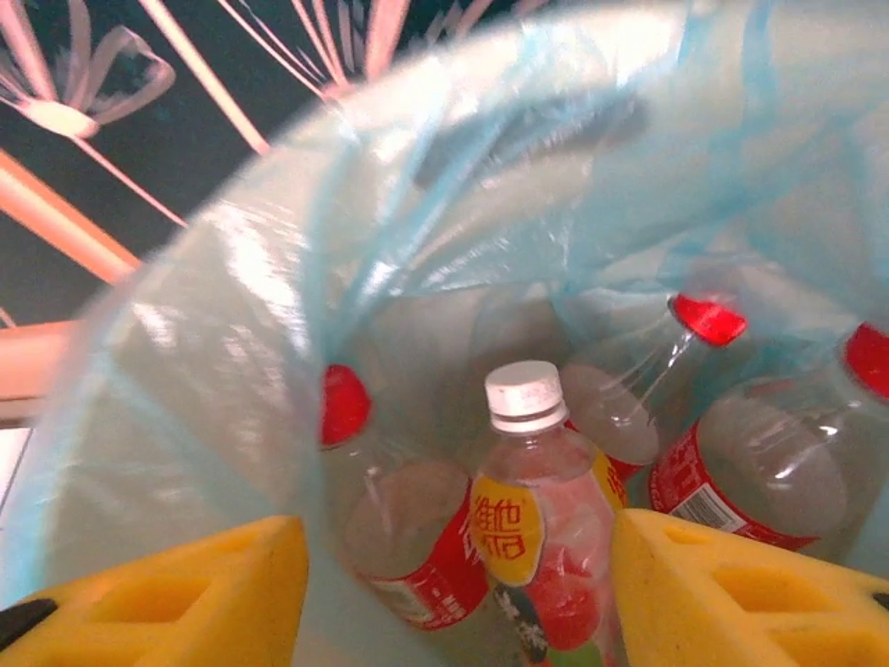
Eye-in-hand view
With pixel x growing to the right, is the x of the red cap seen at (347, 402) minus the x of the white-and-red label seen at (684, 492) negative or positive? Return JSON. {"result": "negative"}
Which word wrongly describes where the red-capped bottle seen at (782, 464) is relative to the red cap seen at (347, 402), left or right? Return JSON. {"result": "left"}
